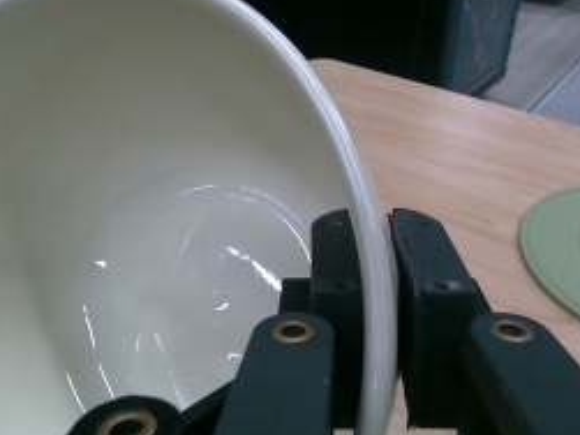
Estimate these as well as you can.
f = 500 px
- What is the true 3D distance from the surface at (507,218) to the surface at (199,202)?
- Taking depth into account, the surface at (507,218) and the surface at (199,202) are 29.4 cm apart.
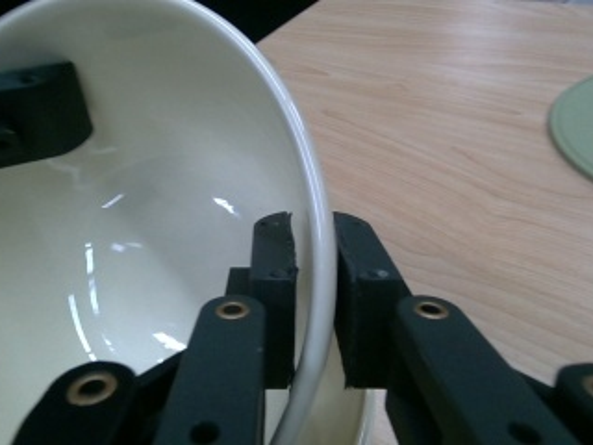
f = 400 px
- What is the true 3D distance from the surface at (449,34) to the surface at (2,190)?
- Taking depth into account, the surface at (449,34) and the surface at (2,190) are 41.2 cm apart.
